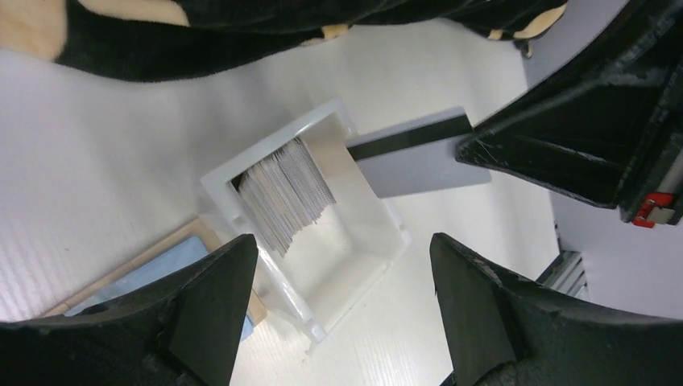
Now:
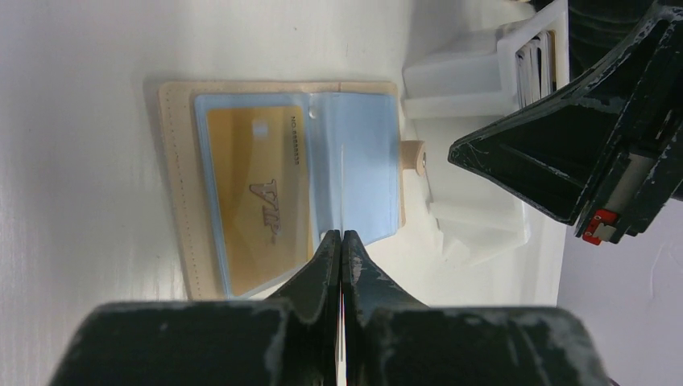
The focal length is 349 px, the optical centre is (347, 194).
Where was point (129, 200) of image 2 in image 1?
out of view
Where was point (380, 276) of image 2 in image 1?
on the gripper
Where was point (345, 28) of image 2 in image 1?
[124, 207]
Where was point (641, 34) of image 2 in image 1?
moved
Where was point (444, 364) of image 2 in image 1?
on the gripper
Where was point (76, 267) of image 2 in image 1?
out of view
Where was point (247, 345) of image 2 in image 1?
on the gripper
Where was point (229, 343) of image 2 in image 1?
on the gripper
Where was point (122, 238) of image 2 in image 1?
out of view
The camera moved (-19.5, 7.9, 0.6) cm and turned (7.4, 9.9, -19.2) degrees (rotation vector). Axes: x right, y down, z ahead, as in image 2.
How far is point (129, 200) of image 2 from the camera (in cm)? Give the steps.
In image 1: out of view, so can't triangulate
Depth ~ 13.6 cm
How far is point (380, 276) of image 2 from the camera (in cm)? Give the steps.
In image 1: it moves with the camera, so can't triangulate
Depth ~ 9.4 cm
